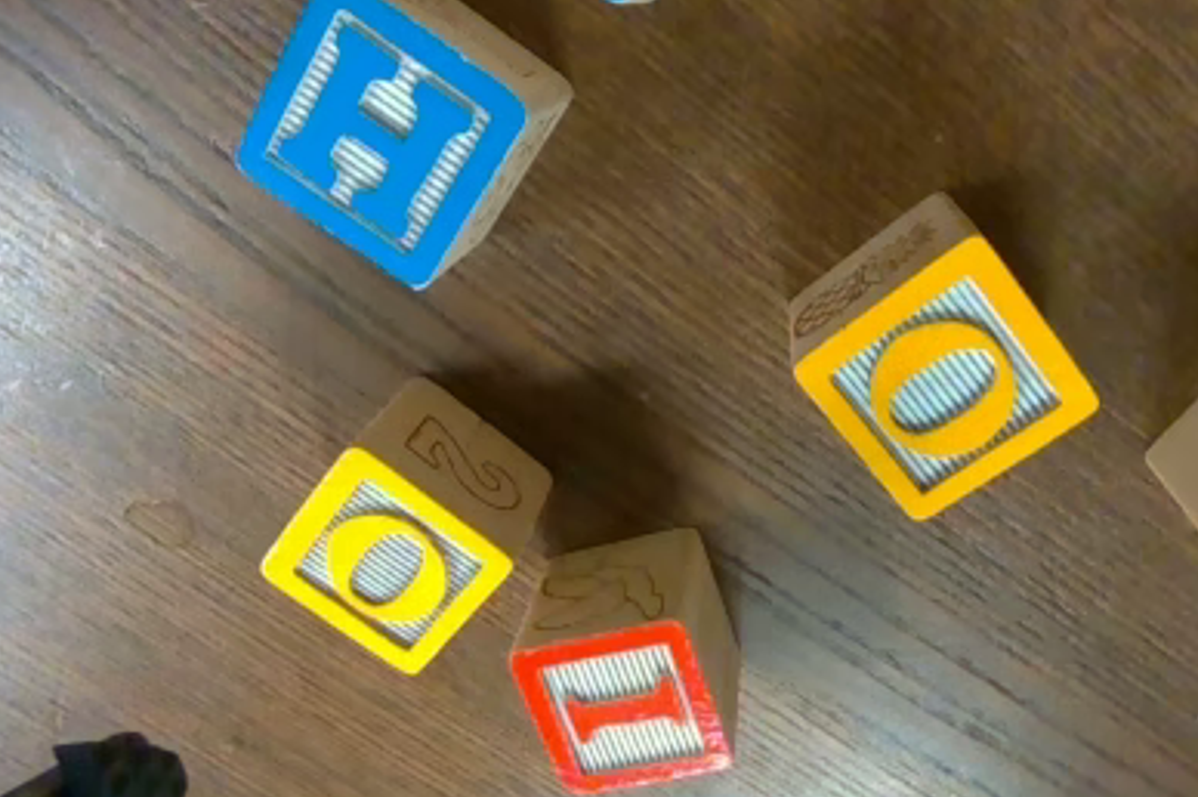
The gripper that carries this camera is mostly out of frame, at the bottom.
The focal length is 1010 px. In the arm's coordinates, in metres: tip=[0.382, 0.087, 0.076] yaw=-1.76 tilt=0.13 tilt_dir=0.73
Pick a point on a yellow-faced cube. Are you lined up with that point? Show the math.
Yellow-faced cube: at (937, 372)
Spot straight below the gripper: (721, 447)
Error right in the picture ≈ 0.030 m
Error up in the picture ≈ 0.025 m
Picture right, in the arm's axes = (cos(yaw), sin(yaw)) = (cos(-1.76), sin(-1.76)) = (-0.188, -0.982)
Picture up, in the arm's axes = (-sin(yaw), cos(yaw)) = (0.982, -0.188)
Move = error right × picture right + error up × picture up = 0.030 × (-0.188, -0.982) + 0.025 × (0.982, -0.188) = (0.019, -0.034) m
Goal = tip + move = (0.382, 0.087) + (0.019, -0.034) = (0.401, 0.053) m
Distance to move = √(0.019² + (-0.034)²) = 0.039 m
Lined up (within 0.02 m)? 0.039 ≥ 0.02, so no
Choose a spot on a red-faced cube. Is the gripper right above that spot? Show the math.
Red-faced cube: at (628, 656)
Spot straight below the gripper: (721, 447)
Error right in the picture ≈ -0.013 m
Error up in the picture ≈ -0.024 m
Picture right, in the arm's axes = (cos(yaw), sin(yaw)) = (cos(-1.76), sin(-1.76)) = (-0.188, -0.982)
Picture up, in the arm's axes = (-sin(yaw), cos(yaw)) = (0.982, -0.188)
Move = error right × picture right + error up × picture up = -0.013 × (-0.188, -0.982) + (-0.024) × (0.982, -0.188) = (-0.021, 0.017) m
Goal = tip + move = (0.382, 0.087) + (-0.021, 0.017) = (0.361, 0.104) m
Distance to move = √((-0.021)² + 0.017²) = 0.027 m
Lined up (within 0.02 m)? 0.027 ≥ 0.02, so no
